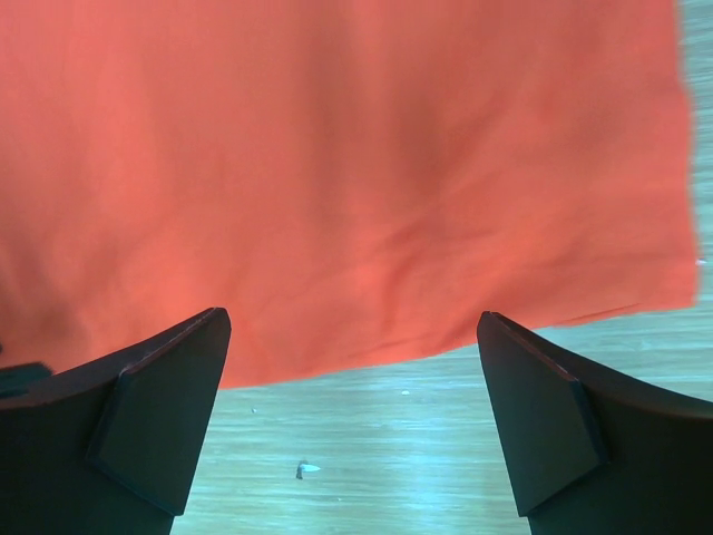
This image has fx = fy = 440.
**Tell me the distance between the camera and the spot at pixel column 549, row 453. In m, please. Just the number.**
0.094

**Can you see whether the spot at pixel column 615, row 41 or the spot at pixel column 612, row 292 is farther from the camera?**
spot at pixel column 612, row 292

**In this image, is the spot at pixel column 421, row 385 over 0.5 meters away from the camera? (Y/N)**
N.

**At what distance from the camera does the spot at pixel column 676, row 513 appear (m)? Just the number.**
0.061

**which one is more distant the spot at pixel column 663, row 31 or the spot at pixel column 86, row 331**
spot at pixel column 86, row 331

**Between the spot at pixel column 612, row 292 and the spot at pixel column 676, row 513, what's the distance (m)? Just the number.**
0.213

